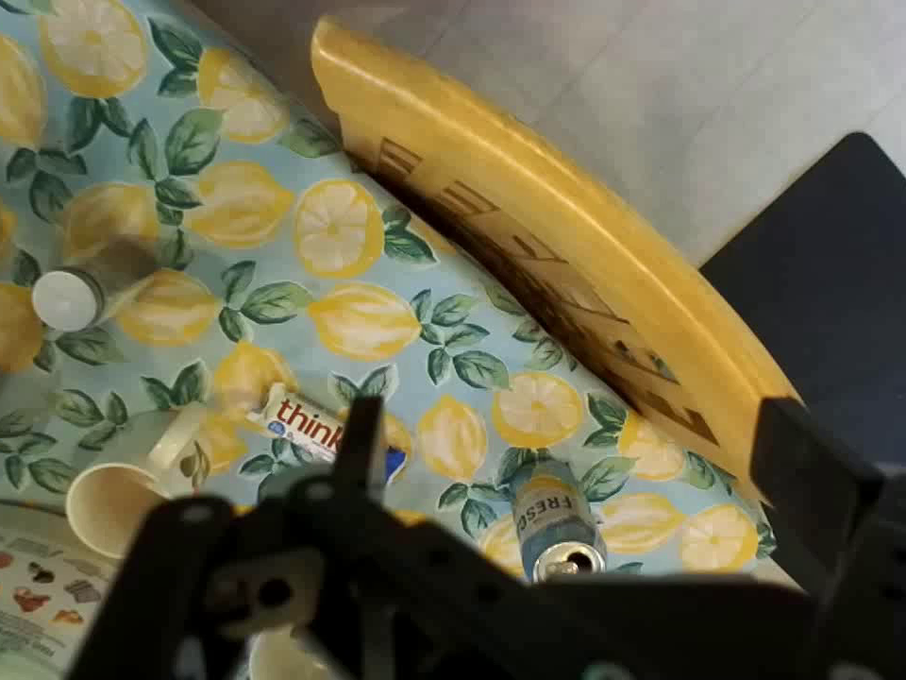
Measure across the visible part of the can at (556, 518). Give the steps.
Real size ≈ 6.1 cm
Edge pixels: (515, 527), (591, 512)
Size in the image = √((591 − 515)² + (527 − 512)²) = 77 px
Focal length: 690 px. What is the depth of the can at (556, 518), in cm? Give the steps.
Distance from the camera = focal length × real size / size in the image = 690 × 6.1 / 77 = 54.7 cm
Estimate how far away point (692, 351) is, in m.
0.403
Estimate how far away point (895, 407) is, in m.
1.506
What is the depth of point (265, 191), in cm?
54.5
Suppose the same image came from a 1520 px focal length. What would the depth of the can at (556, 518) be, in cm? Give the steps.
Distance from the camera = focal length × real size / size in the image = 1520 × 6.1 / 77 = 120.4 cm
